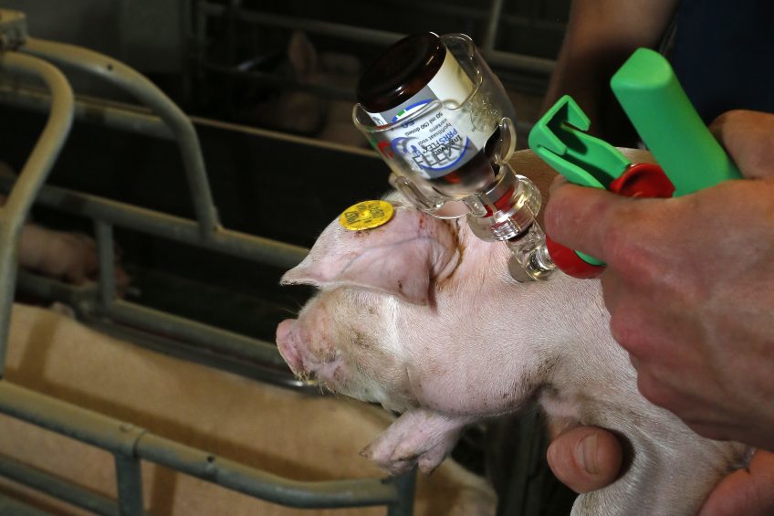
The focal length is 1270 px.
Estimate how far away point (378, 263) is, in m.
0.699
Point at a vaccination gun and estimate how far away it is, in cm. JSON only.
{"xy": [479, 142], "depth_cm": 60.8}
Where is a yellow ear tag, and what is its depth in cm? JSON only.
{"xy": [366, 215], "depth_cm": 70.9}
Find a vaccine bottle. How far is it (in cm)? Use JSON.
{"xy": [445, 116], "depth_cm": 59.1}
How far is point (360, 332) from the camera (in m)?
0.754
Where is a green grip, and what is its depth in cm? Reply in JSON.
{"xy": [671, 123], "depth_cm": 53.7}
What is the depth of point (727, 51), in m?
0.881
